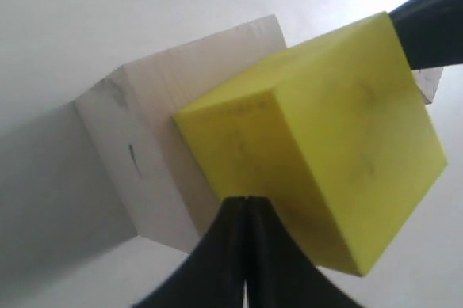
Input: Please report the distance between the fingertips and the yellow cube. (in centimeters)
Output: 3.9 cm.
